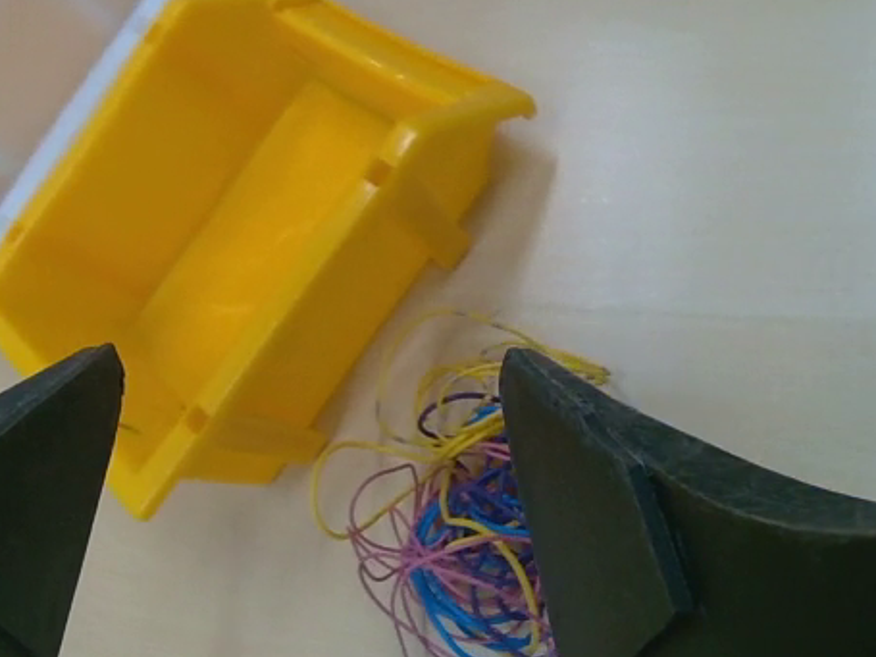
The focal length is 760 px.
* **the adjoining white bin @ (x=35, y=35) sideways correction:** left: 5.4 in
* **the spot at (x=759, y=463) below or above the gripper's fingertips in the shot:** below
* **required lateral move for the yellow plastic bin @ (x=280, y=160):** left
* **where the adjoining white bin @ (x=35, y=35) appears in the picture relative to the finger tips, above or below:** above
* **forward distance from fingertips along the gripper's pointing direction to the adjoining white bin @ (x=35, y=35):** 9.1 in
